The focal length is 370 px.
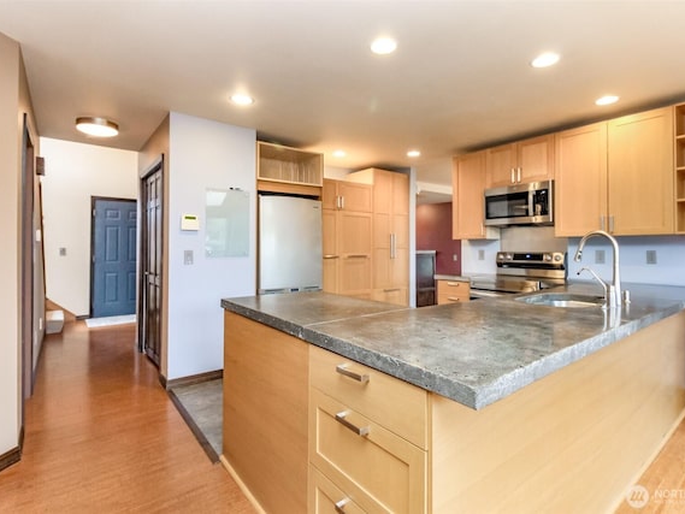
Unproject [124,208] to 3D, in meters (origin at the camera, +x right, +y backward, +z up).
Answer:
(-3.61, -6.29, 0.80)

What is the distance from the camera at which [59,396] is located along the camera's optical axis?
302 cm

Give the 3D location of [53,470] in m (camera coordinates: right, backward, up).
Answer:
(-1.53, -2.02, -1.13)

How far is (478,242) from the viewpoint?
427 centimetres

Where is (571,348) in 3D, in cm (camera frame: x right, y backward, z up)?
(66, -106, -26)

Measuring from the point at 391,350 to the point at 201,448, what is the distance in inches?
69.9

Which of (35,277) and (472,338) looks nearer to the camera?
(472,338)

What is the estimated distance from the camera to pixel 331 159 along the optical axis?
469 cm

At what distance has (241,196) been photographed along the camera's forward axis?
3.47 metres

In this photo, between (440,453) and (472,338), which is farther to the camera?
(472,338)

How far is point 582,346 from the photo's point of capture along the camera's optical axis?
1111 mm

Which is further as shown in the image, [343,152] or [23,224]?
[343,152]

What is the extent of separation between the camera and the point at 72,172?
5.90 metres

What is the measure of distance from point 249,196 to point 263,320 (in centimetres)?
213

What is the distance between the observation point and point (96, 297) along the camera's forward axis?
6.11 metres

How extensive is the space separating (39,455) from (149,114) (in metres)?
2.54

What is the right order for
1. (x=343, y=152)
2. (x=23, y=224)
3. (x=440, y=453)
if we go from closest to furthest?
(x=440, y=453)
(x=23, y=224)
(x=343, y=152)

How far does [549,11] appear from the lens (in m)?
1.72

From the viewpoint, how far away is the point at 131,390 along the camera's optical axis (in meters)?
3.15

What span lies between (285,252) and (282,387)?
7.62ft

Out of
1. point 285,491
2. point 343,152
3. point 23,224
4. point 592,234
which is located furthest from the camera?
point 343,152

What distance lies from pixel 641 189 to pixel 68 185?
723cm

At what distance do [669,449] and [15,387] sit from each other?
12.2 feet
